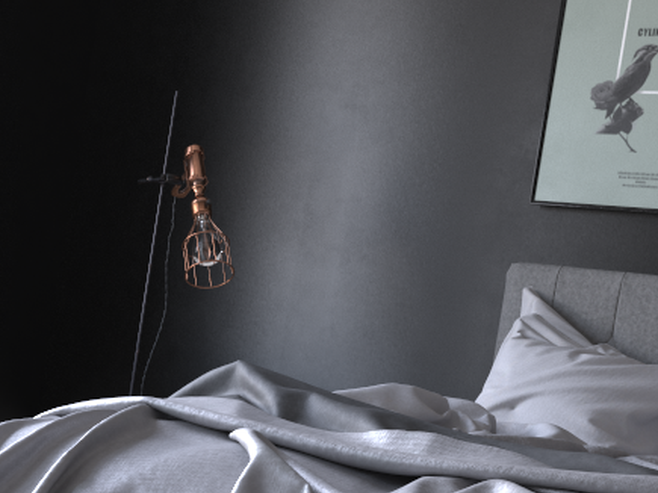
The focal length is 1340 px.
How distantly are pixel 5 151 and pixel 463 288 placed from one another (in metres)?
2.16

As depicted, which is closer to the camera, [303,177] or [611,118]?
[611,118]

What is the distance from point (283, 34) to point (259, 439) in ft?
11.8

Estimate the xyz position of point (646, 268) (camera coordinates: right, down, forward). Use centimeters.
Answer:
(110, 8, 474)

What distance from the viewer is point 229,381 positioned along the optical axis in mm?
3095

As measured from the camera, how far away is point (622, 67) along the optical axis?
191 inches

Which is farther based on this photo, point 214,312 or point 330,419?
point 214,312

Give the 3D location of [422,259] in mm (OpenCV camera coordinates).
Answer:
(359, 53, 5214)

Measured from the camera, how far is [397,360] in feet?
17.1

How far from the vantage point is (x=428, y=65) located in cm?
533

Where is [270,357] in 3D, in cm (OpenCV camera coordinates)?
(-24, 46, 552)

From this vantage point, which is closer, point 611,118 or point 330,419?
point 330,419

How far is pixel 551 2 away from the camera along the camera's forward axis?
5.10 m

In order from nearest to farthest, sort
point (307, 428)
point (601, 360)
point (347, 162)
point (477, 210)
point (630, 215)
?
1. point (307, 428)
2. point (601, 360)
3. point (630, 215)
4. point (477, 210)
5. point (347, 162)

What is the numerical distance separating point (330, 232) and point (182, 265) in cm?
76

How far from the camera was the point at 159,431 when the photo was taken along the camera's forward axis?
2666 mm

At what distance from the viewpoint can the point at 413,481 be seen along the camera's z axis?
2332 millimetres

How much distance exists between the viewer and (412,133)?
532 cm

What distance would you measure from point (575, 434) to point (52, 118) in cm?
315

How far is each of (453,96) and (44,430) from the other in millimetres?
3007

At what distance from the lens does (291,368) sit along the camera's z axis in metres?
5.46

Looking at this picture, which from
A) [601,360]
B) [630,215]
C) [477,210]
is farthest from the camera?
[477,210]

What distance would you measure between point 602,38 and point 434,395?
6.31 feet
